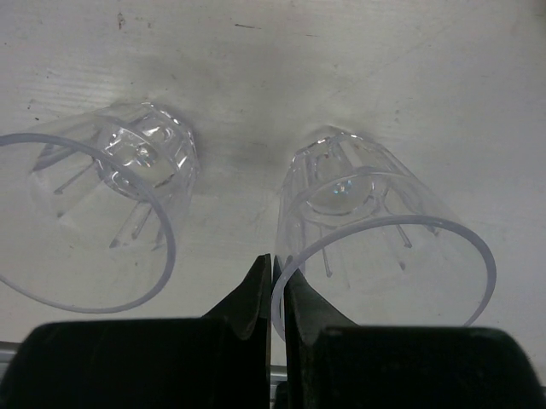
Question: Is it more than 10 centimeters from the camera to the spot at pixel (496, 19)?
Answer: yes

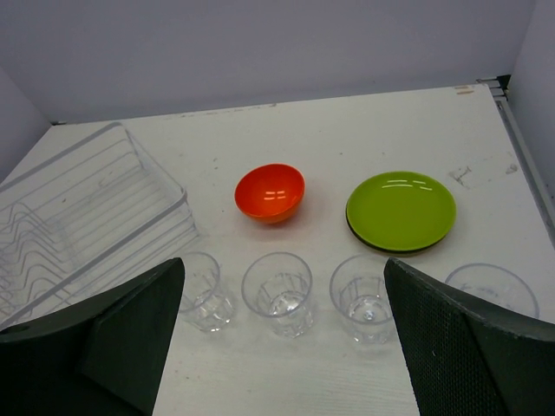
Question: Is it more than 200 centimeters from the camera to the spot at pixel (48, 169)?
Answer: no

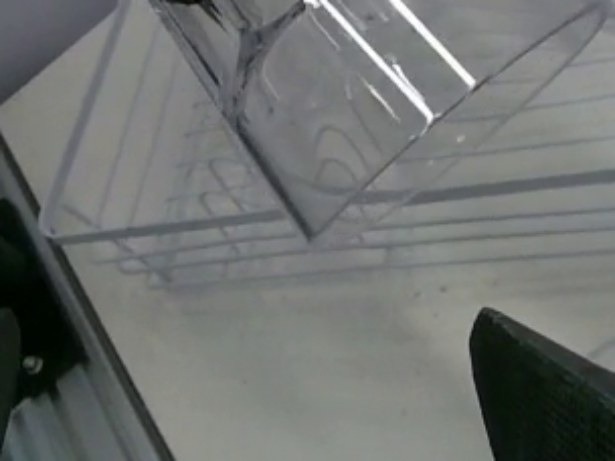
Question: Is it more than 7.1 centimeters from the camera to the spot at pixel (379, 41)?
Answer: yes

